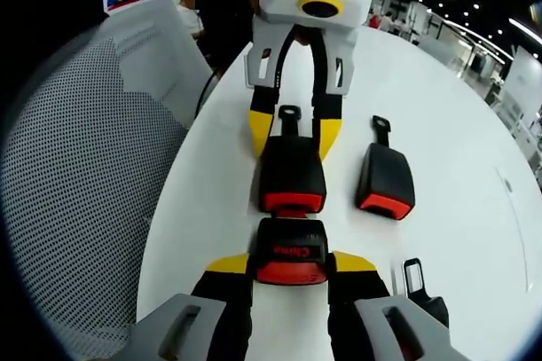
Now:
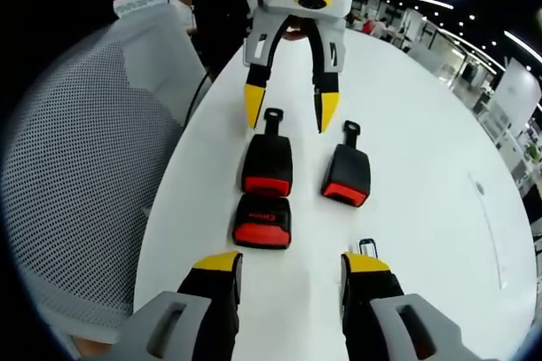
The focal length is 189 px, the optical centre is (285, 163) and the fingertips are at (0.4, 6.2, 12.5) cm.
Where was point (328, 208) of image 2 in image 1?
[365, 224]
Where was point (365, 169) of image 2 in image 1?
[406, 174]
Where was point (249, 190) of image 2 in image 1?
[270, 209]
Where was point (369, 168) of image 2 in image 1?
[409, 172]
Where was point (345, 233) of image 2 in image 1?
[387, 253]
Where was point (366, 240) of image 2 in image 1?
[412, 261]
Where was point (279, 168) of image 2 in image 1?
[306, 179]
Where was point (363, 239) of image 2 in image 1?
[408, 260]
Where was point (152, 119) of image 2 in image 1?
[151, 123]
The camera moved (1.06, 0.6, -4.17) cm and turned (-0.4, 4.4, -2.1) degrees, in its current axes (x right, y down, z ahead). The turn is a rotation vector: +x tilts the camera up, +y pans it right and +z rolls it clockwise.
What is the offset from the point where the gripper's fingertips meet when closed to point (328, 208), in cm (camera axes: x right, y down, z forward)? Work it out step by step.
Match in image 1: (365, 224)
Lens distortion: too large to triangulate
Depth by eye ≈ 20.0 cm
Right of the camera ≈ 4.8 cm
Down from the camera ≈ 5.0 cm
From the fingertips = (right, down, depth) - fingertips = (4.8, 5.0, 20.0) - (0.4, 6.2, 12.5) = (4.4, -1.2, 7.5) cm
If I closed now, would that point be between the fingertips? no
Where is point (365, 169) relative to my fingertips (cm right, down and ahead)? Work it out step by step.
Match in image 1: (406, 174)
Lens distortion: too large to triangulate
Depth by eye ≈ 20.3 cm
Right of the camera ≈ 9.3 cm
Down from the camera ≈ 0.7 cm
From the fingertips = (right, down, depth) - fingertips = (9.3, 0.7, 20.3) - (0.4, 6.2, 12.5) = (8.9, -5.5, 7.8) cm
If I closed now, would that point be between the fingertips? no
